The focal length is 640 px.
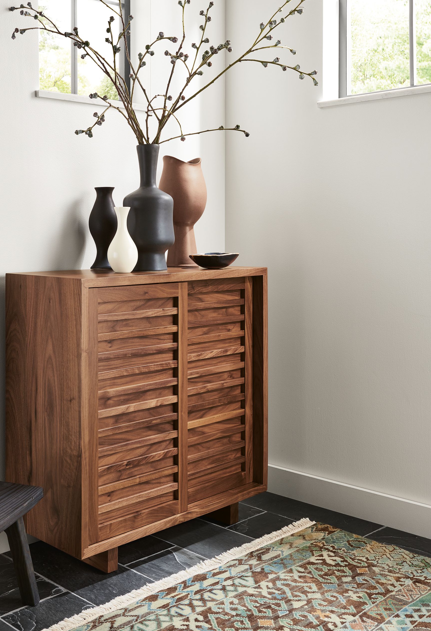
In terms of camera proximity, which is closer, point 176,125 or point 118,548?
point 118,548

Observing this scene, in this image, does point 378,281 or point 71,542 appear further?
point 378,281

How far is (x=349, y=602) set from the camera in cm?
196

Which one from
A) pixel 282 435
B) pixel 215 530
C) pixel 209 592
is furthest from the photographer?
pixel 282 435

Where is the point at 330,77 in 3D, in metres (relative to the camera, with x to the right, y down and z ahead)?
(0.49, -1.01, 2.71)

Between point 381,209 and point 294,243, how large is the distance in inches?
17.5

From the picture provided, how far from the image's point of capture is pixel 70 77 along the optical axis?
8.67ft

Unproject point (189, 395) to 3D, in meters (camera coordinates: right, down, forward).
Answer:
(-0.09, 0.29, 2.31)

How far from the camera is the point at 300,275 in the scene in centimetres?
282

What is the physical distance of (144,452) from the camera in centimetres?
217

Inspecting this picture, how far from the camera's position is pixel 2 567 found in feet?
7.22

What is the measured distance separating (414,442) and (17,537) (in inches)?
58.2

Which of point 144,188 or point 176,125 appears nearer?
point 144,188

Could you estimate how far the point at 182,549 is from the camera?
234cm

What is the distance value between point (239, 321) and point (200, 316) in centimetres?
23

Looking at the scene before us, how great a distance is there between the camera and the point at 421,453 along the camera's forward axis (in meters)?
2.47

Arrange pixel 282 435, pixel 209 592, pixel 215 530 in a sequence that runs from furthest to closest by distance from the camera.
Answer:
pixel 282 435 > pixel 215 530 > pixel 209 592

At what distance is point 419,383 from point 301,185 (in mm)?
973

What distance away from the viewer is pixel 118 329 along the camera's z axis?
2.05 meters

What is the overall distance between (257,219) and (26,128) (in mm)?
1138

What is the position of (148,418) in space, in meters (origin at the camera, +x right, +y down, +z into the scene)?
(-0.23, 0.35, 2.17)

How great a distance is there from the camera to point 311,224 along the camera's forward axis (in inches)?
109

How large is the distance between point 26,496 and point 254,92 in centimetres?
202
